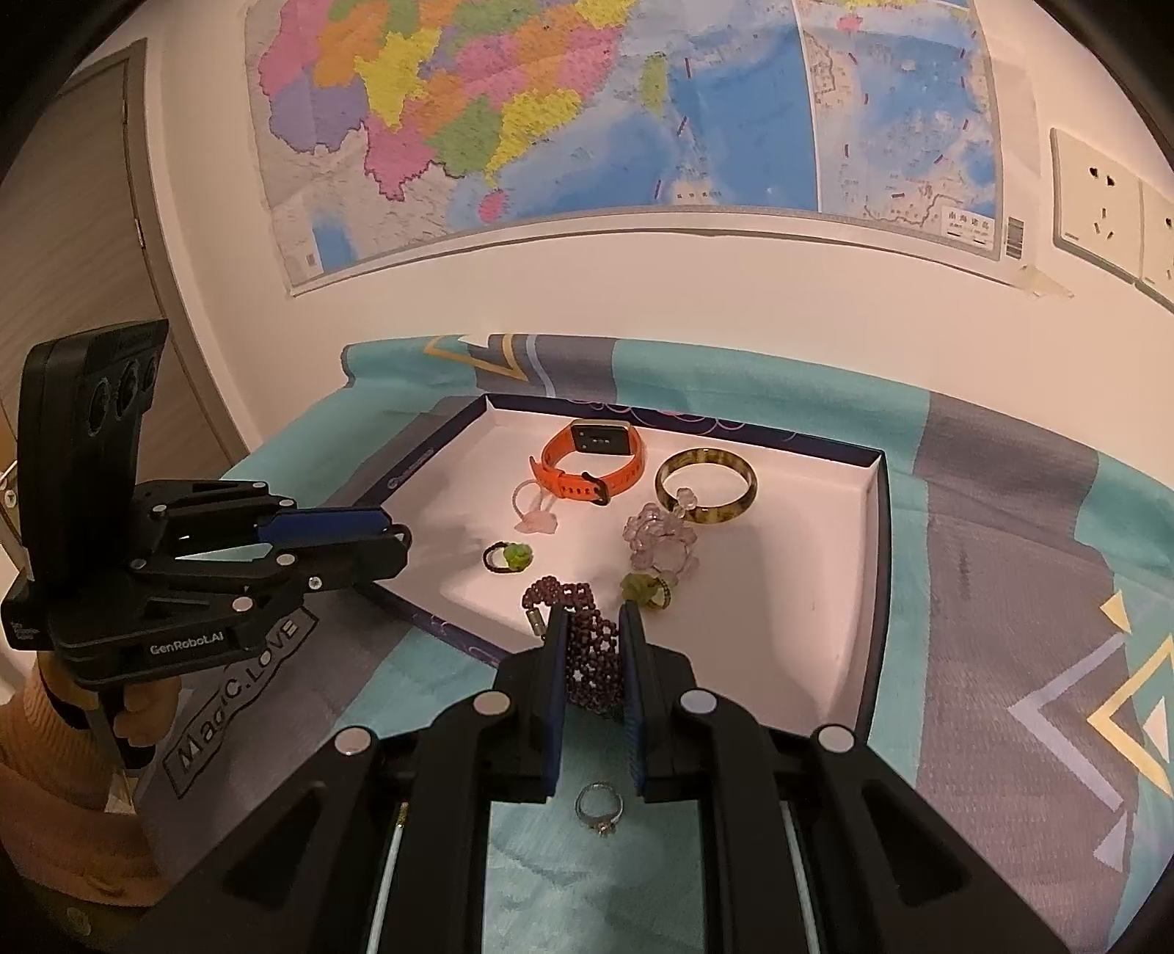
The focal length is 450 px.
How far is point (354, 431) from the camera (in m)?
0.418
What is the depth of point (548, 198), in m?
0.312
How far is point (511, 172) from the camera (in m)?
0.307
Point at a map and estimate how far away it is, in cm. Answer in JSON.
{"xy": [438, 133], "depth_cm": 30.2}
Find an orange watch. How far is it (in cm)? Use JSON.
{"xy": [617, 439], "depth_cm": 29.8}
